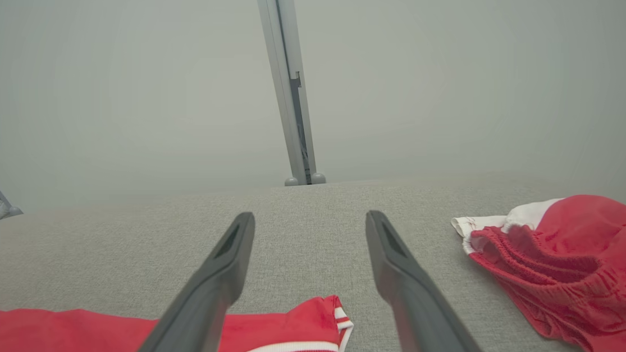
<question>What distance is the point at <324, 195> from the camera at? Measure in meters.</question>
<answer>about 0.416 meters</answer>
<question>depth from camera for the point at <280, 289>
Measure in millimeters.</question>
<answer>about 253 millimeters</answer>
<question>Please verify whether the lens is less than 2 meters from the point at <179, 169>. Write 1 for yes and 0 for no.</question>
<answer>1</answer>
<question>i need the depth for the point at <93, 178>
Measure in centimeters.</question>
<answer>about 81.1 centimeters</answer>
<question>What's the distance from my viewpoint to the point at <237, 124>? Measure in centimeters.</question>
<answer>about 71.4 centimeters</answer>
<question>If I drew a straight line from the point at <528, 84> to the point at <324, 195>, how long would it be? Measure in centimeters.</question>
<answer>about 55.4 centimeters</answer>
